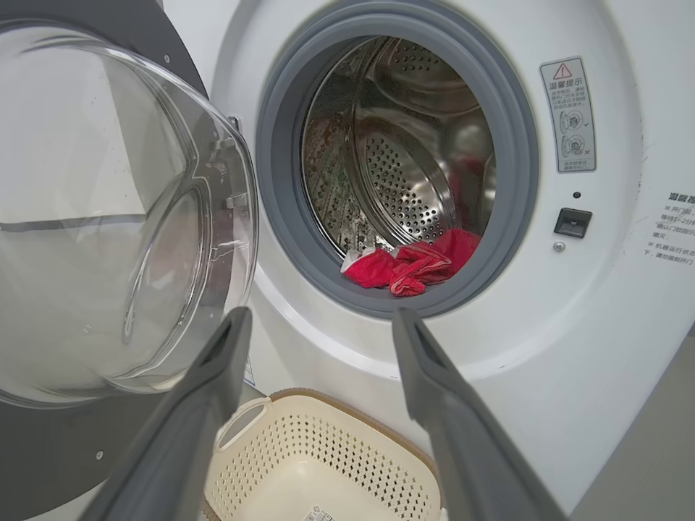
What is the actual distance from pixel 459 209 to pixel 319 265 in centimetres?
35.4

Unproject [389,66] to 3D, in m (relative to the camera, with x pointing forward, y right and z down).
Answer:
(0.722, 0.077, -0.373)

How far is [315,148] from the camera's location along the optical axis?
73.2cm

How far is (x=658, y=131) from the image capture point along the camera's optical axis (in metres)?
0.253

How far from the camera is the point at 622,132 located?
0.276m

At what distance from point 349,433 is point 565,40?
1.755 ft

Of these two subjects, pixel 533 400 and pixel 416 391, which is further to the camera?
pixel 533 400

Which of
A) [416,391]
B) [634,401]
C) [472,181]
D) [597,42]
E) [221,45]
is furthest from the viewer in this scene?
[472,181]

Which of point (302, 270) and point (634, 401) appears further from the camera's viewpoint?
point (302, 270)

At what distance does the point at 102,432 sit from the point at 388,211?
2.223ft

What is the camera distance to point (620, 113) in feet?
0.891

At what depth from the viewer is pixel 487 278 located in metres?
0.371

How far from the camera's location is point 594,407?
338 mm

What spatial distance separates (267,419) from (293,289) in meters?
0.219

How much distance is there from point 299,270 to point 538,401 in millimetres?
338

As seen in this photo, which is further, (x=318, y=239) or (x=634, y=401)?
(x=318, y=239)

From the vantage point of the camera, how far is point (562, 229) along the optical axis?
321 mm

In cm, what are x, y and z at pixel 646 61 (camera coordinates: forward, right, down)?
(24.5, 19.0, -12.6)

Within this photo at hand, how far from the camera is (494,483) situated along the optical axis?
0.058 m

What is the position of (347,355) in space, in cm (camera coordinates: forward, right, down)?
(51.8, -0.2, 14.2)

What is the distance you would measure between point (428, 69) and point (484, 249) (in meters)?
0.464

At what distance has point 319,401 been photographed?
1.837 feet

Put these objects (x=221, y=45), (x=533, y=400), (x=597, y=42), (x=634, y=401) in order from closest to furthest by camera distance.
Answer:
(x=597, y=42)
(x=634, y=401)
(x=533, y=400)
(x=221, y=45)
